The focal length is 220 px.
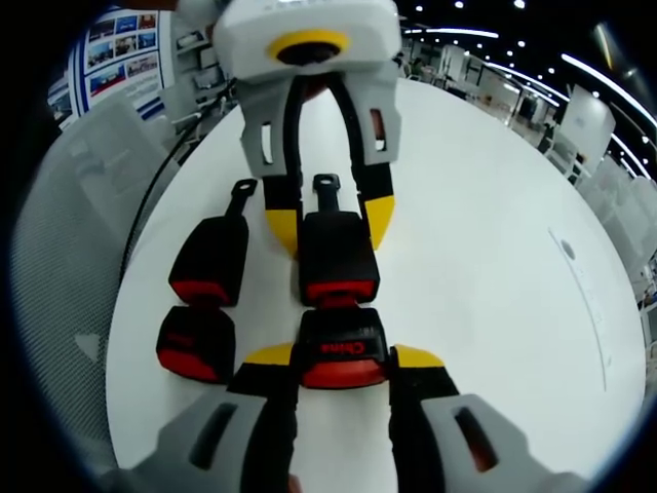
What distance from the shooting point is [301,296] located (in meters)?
0.143

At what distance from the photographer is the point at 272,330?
5.37 inches

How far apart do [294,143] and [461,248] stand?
0.176m

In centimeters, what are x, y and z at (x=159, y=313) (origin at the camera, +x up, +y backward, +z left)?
(-5.3, -13.2, 14.7)

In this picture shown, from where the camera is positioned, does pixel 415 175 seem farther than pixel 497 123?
No

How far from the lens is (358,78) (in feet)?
0.310

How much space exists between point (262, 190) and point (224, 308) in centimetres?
13.9

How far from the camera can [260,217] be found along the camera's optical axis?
7.88 inches

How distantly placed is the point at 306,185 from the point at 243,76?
0.157 metres

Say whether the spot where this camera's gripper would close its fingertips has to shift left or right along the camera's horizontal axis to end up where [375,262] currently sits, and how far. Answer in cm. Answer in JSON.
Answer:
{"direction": "right", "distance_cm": 2.1}

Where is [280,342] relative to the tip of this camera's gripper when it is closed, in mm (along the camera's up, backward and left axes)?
(1, -6, 40)

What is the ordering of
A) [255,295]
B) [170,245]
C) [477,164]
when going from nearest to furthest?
[255,295]
[170,245]
[477,164]

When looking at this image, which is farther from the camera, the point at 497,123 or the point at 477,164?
the point at 497,123

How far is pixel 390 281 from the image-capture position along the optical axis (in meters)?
0.164

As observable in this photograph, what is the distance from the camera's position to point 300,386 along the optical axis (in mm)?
114

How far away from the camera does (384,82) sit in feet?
0.316

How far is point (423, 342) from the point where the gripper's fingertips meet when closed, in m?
0.059

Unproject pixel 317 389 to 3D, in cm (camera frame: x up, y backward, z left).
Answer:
(-8.5, -11.4, 1.1)

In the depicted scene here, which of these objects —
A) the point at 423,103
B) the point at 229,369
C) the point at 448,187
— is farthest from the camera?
the point at 423,103

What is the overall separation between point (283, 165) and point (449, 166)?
0.920 feet

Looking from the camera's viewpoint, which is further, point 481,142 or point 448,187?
point 481,142

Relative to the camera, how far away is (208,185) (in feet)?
0.769

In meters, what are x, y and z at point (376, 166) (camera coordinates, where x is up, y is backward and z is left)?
(0.053, -0.128, -0.026)

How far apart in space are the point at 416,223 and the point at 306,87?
0.518 ft

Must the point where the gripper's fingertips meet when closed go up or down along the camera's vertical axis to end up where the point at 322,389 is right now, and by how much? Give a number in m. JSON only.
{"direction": "down", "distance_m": 0.023}

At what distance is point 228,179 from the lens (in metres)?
0.241

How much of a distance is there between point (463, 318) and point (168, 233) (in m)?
0.294
